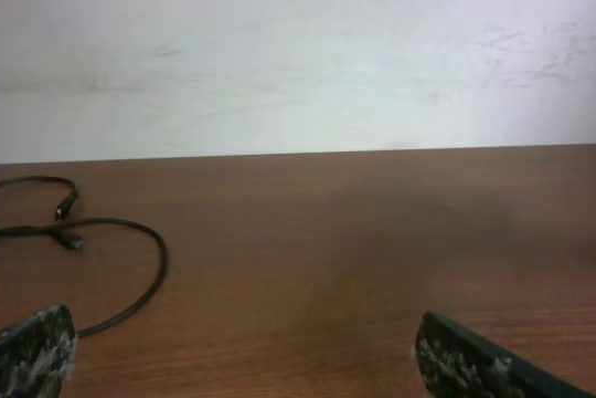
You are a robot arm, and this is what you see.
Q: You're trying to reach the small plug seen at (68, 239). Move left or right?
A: Left.
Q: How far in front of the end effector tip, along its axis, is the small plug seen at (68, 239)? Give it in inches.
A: 10.6 inches.
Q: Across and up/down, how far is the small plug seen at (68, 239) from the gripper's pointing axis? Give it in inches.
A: Left: 8.1 inches, down: 5.7 inches.
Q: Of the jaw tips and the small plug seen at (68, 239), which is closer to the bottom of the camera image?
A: The jaw tips.
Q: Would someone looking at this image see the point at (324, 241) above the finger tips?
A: Yes.
